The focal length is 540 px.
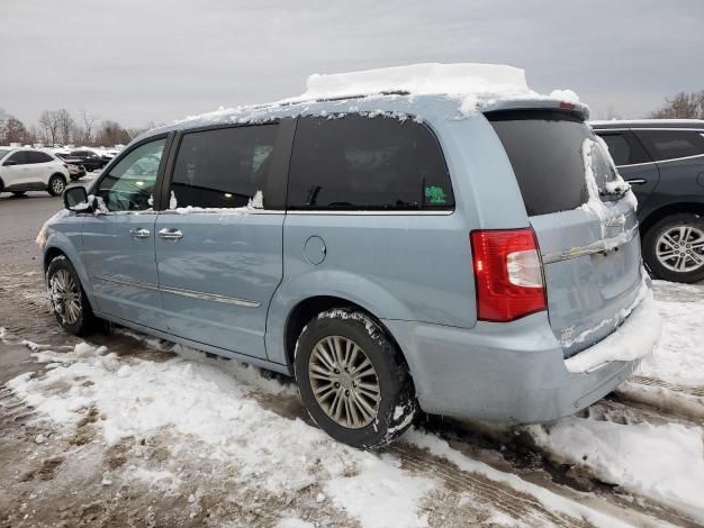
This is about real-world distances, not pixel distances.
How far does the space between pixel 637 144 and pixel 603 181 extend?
3.89 meters

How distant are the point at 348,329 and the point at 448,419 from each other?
956 millimetres

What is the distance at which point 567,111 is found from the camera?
287 centimetres

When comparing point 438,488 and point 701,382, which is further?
point 701,382

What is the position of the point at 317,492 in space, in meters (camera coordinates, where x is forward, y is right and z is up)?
(2.51, -0.16, -1.06)

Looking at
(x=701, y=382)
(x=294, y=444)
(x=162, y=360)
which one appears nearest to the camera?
(x=294, y=444)

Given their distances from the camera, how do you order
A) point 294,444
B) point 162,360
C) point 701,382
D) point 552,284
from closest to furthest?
point 552,284 → point 294,444 → point 701,382 → point 162,360

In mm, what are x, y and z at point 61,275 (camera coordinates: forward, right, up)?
(4874, -2618, -106)

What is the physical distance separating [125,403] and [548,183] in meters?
2.77

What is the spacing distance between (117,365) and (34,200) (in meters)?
17.9

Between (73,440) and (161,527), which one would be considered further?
(73,440)

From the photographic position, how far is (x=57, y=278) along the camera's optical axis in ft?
16.1

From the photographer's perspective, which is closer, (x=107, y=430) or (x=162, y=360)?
(x=107, y=430)

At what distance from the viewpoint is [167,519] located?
2396mm

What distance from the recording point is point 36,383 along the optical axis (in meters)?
3.74

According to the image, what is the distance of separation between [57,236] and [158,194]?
1602mm

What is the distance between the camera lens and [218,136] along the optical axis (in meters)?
3.48

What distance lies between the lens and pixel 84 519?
2411mm

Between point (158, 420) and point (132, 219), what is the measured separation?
1.54 meters

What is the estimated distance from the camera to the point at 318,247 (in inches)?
109

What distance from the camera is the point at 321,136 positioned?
9.55 feet

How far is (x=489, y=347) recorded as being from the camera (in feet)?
7.48

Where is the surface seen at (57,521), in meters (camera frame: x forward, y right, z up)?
(2.40, -1.31, -1.15)
